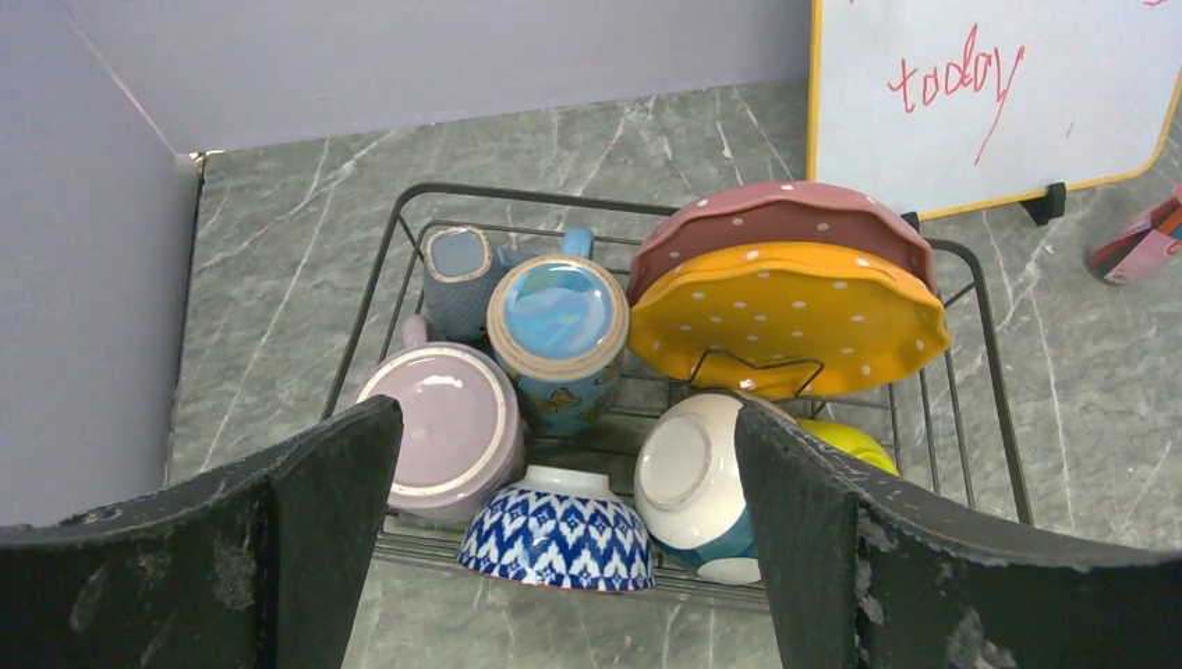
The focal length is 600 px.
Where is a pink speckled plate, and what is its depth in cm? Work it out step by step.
Position in the image: (777, 209)
Edge pixels: (642, 245), (919, 234)
Size in pixels = sqrt((919 - 642)^2 + (245 - 234)^2) = 277 px
Physical size: about 15.7 cm
Depth = focal length * physical size / size in pixels = 600 * 15.7 / 277 = 34.0 cm
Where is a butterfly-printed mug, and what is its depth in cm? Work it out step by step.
Position in the image: (559, 303)
Edge pixels: (502, 366), (626, 305)
Size in pixels = sqrt((626 - 502)^2 + (366 - 305)^2) = 138 px
Physical size: about 8.0 cm
Depth = focal length * physical size / size in pixels = 600 * 8.0 / 138 = 34.8 cm
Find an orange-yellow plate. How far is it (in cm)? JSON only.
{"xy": [781, 303], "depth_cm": 35.1}
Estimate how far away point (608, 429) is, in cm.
46.4
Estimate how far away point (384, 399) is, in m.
0.14
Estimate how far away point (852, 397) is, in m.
0.48
